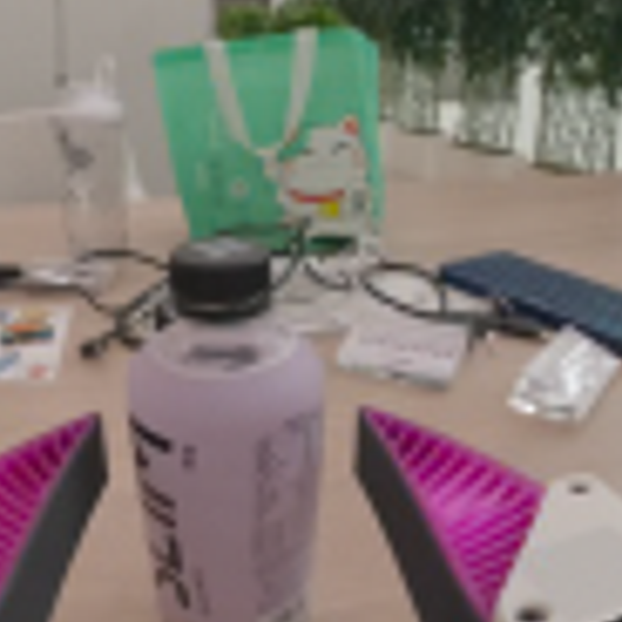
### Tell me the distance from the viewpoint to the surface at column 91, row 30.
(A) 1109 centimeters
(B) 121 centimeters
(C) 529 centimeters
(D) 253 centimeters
(D) 253 centimeters

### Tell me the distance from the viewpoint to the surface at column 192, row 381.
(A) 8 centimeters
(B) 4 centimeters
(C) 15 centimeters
(C) 15 centimeters

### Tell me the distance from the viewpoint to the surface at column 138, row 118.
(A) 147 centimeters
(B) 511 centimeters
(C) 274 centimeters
(C) 274 centimeters

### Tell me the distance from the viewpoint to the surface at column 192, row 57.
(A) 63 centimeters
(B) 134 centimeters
(A) 63 centimeters

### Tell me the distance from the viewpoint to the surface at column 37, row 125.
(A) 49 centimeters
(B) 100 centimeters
(B) 100 centimeters

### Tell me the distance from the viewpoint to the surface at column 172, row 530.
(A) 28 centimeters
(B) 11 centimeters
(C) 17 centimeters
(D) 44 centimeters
(C) 17 centimeters

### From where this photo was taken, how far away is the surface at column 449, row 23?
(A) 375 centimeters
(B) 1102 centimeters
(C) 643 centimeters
(A) 375 centimeters

